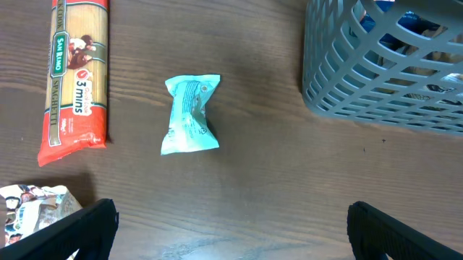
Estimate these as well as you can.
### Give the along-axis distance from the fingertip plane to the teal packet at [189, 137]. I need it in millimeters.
about 211 mm

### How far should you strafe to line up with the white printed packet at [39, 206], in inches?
9.5 in left

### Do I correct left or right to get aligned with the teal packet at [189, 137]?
left

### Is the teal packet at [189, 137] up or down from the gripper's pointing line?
down

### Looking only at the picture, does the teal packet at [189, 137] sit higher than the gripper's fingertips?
yes

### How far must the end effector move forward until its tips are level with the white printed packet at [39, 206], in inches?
about 5.8 in

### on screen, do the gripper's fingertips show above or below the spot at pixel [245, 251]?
above

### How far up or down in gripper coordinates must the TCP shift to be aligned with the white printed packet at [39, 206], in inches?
5.5 in down

